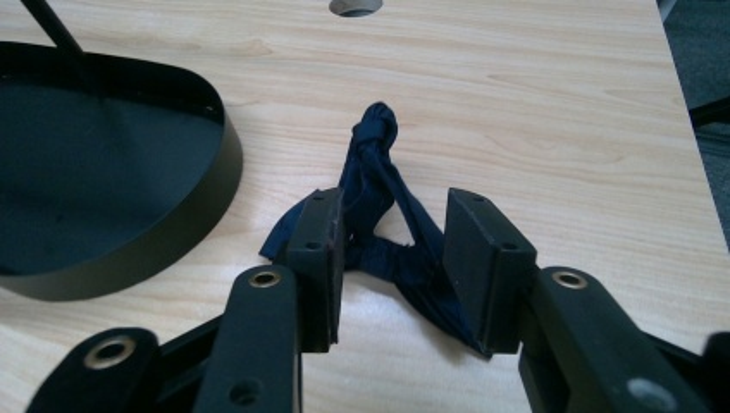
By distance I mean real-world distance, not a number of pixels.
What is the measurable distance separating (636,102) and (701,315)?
0.142 m

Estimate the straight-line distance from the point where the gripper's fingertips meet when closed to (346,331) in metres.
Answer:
0.074

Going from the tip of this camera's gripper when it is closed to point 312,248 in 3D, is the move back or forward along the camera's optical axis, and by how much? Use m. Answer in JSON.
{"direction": "back", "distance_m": 0.037}

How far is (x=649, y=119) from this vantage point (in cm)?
22.8

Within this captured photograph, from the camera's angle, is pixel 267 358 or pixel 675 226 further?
pixel 675 226

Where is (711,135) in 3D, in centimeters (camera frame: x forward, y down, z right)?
(107.1, -20.5, 100.1)

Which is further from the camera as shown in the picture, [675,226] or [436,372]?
[675,226]

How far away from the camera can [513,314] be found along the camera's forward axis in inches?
3.02

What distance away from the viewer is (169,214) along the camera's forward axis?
171mm

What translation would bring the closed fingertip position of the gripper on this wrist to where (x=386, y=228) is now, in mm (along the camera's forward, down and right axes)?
(83, 5, 3)

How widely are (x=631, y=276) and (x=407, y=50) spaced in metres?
0.215

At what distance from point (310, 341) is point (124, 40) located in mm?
373

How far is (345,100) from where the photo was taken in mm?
259

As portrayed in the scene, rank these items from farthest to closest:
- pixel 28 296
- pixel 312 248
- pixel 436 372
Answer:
1. pixel 28 296
2. pixel 436 372
3. pixel 312 248

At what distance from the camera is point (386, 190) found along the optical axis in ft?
0.515

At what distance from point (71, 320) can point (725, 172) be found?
4.542 feet

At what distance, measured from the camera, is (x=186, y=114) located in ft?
0.846

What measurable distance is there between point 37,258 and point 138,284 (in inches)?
2.51

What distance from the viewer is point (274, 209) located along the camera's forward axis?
0.682ft

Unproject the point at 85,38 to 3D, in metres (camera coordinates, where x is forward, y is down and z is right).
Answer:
(0.343, -0.155, -0.258)

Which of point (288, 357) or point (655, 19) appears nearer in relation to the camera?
point (288, 357)

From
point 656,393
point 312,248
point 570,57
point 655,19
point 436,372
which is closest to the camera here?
point 656,393

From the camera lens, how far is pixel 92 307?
0.182 m

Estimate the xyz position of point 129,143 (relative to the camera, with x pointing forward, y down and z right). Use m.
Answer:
(0.246, -0.041, -0.155)

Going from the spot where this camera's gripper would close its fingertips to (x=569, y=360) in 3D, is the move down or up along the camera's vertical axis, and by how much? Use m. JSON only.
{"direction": "down", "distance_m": 0.017}

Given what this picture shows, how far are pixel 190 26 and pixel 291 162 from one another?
0.212 metres

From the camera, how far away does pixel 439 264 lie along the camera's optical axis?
0.147 meters
